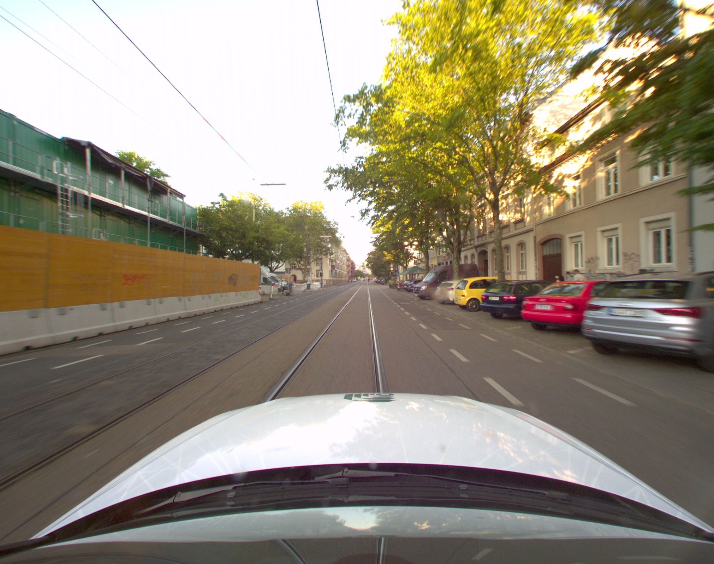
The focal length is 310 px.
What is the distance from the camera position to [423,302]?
70.6ft

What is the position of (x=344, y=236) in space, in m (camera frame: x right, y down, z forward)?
(-3.15, -11.24, 76.18)

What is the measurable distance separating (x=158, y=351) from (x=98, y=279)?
4941 millimetres

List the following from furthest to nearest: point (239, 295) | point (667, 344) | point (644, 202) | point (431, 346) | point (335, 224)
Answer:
1. point (335, 224)
2. point (239, 295)
3. point (644, 202)
4. point (431, 346)
5. point (667, 344)

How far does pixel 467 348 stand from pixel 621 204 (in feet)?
36.8

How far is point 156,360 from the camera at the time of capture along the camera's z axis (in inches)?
254

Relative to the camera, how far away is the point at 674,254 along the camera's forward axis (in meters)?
10.3

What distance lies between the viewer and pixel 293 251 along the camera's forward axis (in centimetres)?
4335

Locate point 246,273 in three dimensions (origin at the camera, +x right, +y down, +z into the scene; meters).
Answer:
(-7.83, -0.61, 21.88)

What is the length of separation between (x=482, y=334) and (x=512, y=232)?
16.4 m

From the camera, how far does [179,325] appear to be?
12.1 m

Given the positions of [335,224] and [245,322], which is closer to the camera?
[245,322]

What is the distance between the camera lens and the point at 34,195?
14434mm

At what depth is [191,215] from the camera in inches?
1163

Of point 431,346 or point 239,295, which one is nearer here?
point 431,346

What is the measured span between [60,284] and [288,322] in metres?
6.55

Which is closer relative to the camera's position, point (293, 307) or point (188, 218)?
point (293, 307)

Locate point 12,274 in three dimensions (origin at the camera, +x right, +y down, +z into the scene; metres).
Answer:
(-8.32, -0.18, 7.61)

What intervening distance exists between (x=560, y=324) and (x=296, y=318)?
920 centimetres

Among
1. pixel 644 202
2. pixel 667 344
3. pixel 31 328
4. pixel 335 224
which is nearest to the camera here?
pixel 667 344

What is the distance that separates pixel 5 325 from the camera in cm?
747

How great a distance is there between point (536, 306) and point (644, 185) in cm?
803

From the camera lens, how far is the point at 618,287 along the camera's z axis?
18.7 ft
